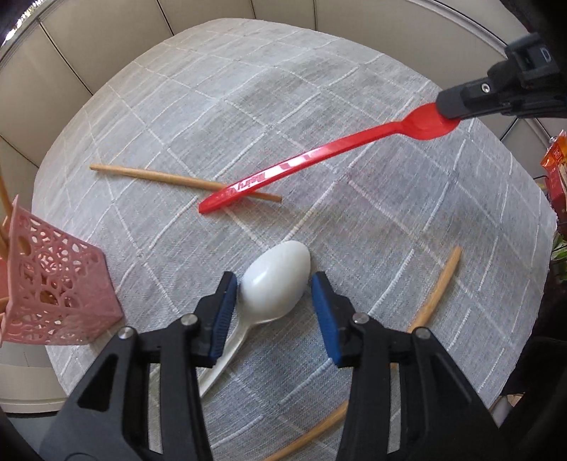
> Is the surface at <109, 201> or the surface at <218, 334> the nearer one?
the surface at <218, 334>
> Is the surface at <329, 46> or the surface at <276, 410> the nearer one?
the surface at <276, 410>
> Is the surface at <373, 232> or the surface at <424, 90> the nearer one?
the surface at <373, 232>
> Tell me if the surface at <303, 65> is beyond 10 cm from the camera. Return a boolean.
true
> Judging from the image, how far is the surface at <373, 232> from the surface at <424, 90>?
roughly 18 cm
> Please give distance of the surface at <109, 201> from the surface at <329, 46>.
roughly 31 cm
